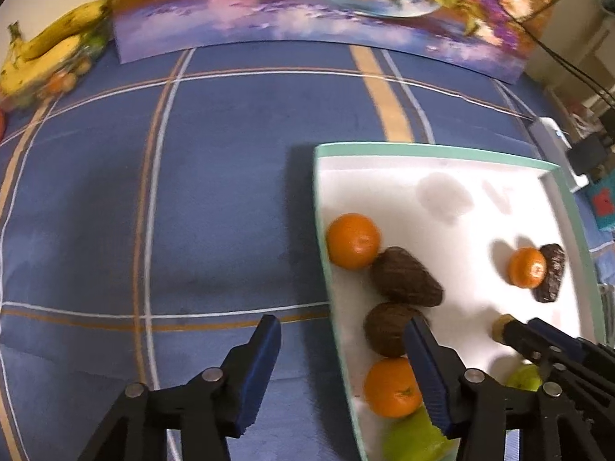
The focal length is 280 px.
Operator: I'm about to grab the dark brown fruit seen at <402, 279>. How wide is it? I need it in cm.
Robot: Roughly 2.9 cm.
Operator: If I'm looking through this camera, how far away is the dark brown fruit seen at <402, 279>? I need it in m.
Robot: Roughly 0.163 m.
